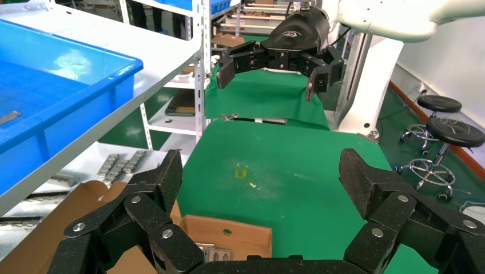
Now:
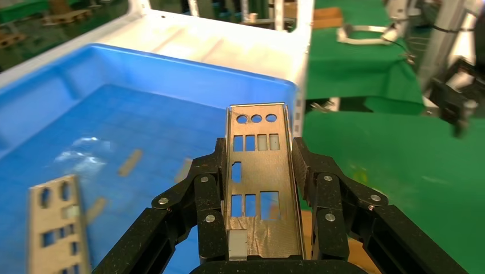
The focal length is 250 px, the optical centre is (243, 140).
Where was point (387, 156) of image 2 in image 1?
[269, 157]
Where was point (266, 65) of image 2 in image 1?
[149, 60]
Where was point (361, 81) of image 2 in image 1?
[278, 104]
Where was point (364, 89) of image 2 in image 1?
[281, 112]
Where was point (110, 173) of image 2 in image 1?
out of view
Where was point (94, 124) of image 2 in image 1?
out of view
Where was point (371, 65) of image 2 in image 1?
[285, 90]
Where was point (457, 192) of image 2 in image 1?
[317, 185]
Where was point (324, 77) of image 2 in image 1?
[246, 98]
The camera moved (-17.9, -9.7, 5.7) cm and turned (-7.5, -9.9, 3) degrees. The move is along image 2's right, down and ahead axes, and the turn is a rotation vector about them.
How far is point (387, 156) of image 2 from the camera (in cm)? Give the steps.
Same point in image 1: (269, 157)
Lens distortion: small
With the camera's turn undone = (269, 157) rotated by (7.5, 9.9, -3) degrees = (314, 122)
Disparity in x = 314 - 387 = -73 px
Pixels from centre = 314 - 243 = 71 px
Depth = (focal length · move right - pixels from centre · move ahead) / disparity = (250 · (-17.9) - 71 · 5.7) / (-73) = (-4475 - 404.7) / (-73) = -4879.7 / (-73) = 66.8 cm
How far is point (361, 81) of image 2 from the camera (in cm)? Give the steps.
Same point in image 1: (278, 104)
Lens distortion: small
With the camera's turn undone = (278, 104) rotated by (7.5, 9.9, -3) degrees = (322, 64)
Disparity in x = 322 - 361 = -39 px
Pixels from centre = 322 - 243 = 79 px
Depth = (focal length · move right - pixels from centre · move ahead) / disparity = (250 · (-17.9) - 79 · 5.7) / (-39) = (-4475 - 450.3) / (-39) = -4925.3 / (-39) = 126.3 cm
